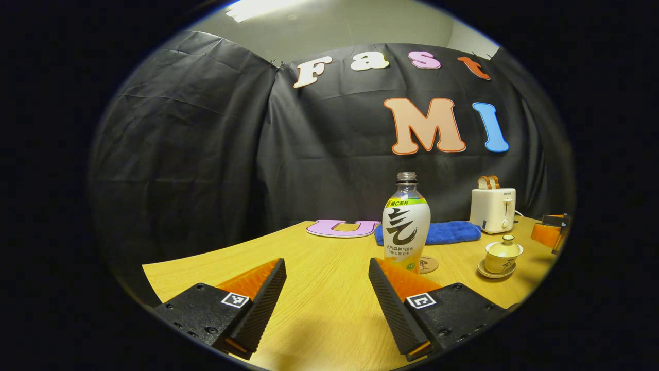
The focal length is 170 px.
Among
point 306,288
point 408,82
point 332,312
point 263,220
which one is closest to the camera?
point 332,312

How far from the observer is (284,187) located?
929 mm

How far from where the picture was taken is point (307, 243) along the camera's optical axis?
501 mm

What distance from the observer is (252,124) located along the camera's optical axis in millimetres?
883

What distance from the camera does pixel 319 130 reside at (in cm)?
89.6

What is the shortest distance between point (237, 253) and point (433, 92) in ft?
3.734

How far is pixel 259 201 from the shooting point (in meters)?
0.920

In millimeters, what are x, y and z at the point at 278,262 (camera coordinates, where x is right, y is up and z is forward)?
(-45, -74, 125)

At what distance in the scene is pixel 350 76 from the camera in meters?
0.788

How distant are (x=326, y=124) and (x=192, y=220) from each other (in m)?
0.900

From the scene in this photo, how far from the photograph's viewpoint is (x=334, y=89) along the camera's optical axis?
84.0cm

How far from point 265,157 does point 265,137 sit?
15.4 cm

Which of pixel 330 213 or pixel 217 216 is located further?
pixel 330 213

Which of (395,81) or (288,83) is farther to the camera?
(288,83)

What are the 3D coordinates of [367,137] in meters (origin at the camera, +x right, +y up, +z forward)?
(0.187, 0.287, 0.781)

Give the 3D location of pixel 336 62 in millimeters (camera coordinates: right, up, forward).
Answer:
(47, 988, 829)

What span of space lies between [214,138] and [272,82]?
0.766 metres

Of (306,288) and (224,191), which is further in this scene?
(224,191)

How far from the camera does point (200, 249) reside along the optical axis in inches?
21.88

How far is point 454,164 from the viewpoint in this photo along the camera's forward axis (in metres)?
0.614

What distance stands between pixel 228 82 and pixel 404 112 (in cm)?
103.4

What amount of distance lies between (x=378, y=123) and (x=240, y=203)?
2.859ft

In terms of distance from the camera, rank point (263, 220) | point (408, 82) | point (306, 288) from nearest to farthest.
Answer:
point (306, 288) → point (408, 82) → point (263, 220)
